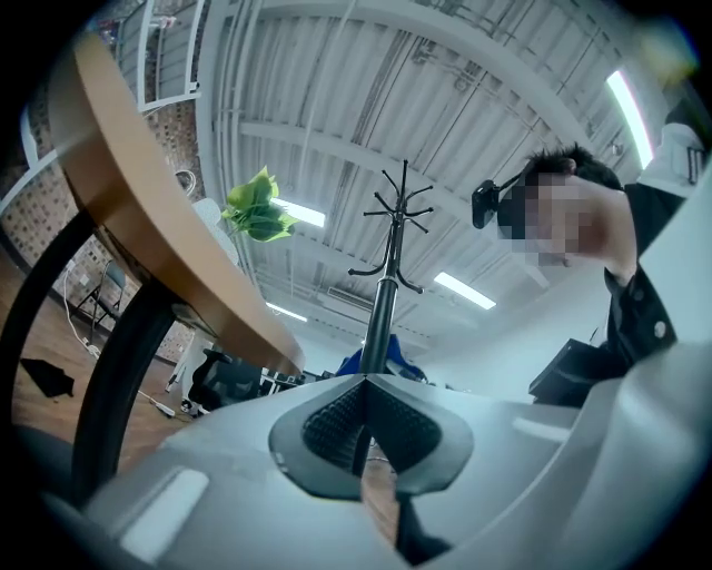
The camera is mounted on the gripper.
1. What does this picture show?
A fisheye view from low down in a room with a wooden-topped table, a green plant, a black coat stand, a person wearing something on their head, and a high ceiling with bright lights.
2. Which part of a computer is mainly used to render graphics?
The graphics card (GPU)
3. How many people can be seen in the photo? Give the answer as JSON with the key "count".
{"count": 1}
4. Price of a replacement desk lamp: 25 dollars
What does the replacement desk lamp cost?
The replacement desk lamp costs 25 dollars.
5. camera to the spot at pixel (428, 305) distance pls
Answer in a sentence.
Along the camera's viewing axis, the spot at pixel (428, 305) is 319 cm out.
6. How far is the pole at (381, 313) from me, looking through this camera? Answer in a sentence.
The distance from the camera to the pole at (381, 313) is 35 cm.
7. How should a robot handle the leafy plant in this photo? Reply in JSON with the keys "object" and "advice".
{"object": "leafy plant", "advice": "Hold it by its container or base, move it slowly, and avoid squeezing or pulling the leaves."}
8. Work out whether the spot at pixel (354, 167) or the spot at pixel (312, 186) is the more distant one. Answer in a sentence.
In terms of distance to the camera, between the spot at pixel (354, 167) and the spot at pixel (312, 186) the larger belongs to the spot at pixel (312, 186).
